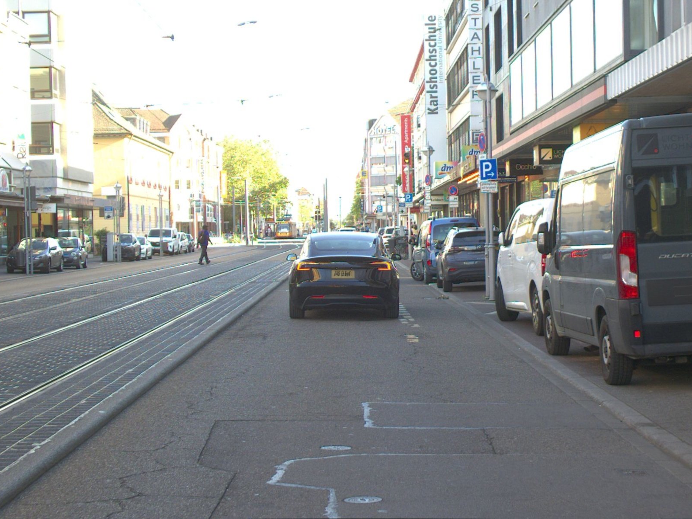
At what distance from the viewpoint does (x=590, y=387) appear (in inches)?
554

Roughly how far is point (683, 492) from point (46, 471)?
3781mm

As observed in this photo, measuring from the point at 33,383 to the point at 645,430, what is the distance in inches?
235

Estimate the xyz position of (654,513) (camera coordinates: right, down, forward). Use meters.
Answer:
(1.68, 1.37, 8.05)

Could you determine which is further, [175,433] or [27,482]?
[175,433]

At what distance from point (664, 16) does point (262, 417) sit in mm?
20860

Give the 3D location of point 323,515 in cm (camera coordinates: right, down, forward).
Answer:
(-12, 136, 792)

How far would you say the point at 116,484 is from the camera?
8871 millimetres

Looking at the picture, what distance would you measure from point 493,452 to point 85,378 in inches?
215

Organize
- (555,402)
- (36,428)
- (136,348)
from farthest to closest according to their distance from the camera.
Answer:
(136,348), (555,402), (36,428)

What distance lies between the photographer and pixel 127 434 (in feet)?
35.3

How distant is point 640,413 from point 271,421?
2978 millimetres

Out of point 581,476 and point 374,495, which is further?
point 581,476

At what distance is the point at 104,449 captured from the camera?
10.2m

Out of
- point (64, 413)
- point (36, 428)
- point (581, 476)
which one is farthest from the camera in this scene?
point (64, 413)

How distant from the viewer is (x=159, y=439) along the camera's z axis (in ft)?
34.9

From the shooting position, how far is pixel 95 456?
9747 millimetres

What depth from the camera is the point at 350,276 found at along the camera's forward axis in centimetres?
2337

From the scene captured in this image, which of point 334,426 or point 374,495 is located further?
point 334,426

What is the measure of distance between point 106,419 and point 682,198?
5.39 metres

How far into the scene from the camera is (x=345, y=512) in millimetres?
7968

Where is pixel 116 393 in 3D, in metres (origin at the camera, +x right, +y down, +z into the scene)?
(-1.97, 1.15, 12.75)

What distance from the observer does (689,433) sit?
10.7 meters
